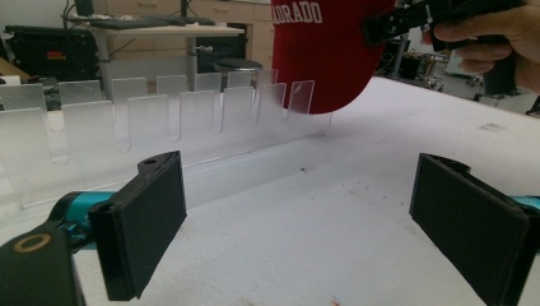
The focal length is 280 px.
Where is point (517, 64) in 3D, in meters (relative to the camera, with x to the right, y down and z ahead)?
(0.221, -0.079, 0.245)

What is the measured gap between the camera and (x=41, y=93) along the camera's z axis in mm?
217

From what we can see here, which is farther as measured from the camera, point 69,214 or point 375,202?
point 375,202

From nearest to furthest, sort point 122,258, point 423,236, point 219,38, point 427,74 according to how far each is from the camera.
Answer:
point 122,258 < point 423,236 < point 219,38 < point 427,74

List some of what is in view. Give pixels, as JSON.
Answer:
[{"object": "clear plastic rack", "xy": [159, 120]}]

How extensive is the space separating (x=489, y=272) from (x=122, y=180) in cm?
23.0

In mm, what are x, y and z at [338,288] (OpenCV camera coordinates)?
(38, 76, 153)

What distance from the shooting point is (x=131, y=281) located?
65 millimetres

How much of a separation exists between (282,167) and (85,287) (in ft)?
0.566

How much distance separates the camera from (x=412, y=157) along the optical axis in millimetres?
308

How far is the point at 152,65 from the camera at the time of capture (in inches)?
74.37

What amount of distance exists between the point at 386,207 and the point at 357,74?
0.482 feet

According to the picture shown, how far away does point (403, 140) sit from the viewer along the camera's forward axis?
1.140 feet

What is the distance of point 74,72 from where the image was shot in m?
2.229

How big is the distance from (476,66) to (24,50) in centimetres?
288.3

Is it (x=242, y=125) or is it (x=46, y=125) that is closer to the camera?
(x=46, y=125)

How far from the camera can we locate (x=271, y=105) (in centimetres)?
27.8

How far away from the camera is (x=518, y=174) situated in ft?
0.964
